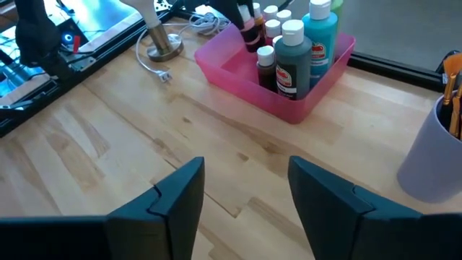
wrist cam up-down from the gripper's centerline to the pink tray seen at [220, 58]: up: 1.5 cm
tool-frame planar gripper move to the bottle seen at [292, 48]: right: 7.1 cm, then up: 4.5 cm
the pink tray seen at [220, 58] lateral offset from jaws: left: 3.2 cm
TCP to the pink tray seen at [220, 58] along tool axis: 44.6 cm
